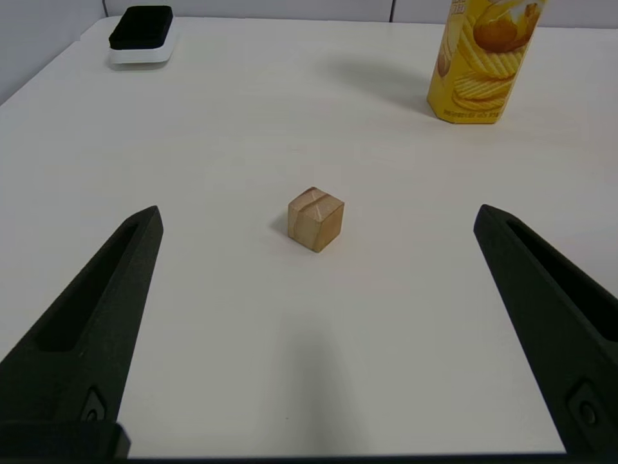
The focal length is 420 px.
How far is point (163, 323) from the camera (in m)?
0.214
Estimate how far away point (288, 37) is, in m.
0.551
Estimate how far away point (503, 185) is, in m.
0.309
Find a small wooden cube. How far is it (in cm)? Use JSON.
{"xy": [315, 219], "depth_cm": 23.9}
